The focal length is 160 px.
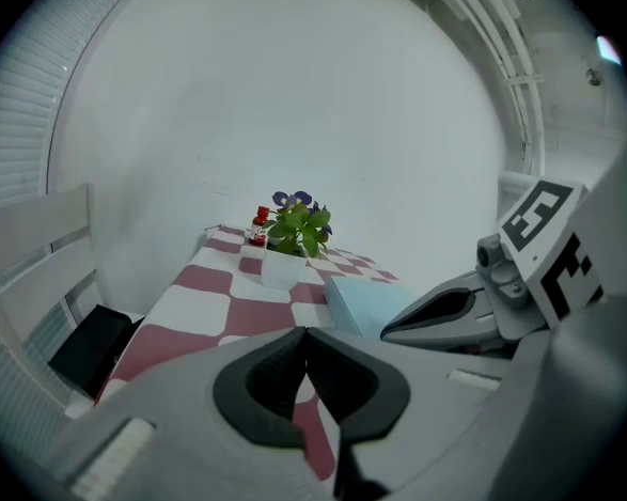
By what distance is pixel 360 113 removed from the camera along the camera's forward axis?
1.678 ft

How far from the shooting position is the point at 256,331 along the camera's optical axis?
0.163 m

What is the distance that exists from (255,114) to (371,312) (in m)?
0.618

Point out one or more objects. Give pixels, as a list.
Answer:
- small red bottle (257,224)

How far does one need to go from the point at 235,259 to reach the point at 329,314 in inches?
8.29

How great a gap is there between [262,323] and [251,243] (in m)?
0.277

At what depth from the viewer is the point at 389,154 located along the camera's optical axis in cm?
61.2

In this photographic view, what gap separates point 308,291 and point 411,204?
29.75 inches

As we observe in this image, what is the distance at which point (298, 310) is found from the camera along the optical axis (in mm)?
224

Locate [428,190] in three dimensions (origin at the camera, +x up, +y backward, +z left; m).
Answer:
(0.326, -0.759, -0.632)

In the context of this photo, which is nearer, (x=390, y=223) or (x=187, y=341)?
(x=187, y=341)

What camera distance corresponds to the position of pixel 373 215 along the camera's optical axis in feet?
2.266

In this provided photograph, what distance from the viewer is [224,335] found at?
141 mm

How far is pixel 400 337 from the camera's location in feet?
0.396

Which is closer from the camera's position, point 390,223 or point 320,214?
point 320,214

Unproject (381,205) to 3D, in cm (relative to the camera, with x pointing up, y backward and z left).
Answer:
(20.1, -68.7, -30.7)

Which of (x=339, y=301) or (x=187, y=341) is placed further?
(x=339, y=301)

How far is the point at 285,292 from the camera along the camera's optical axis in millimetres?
258
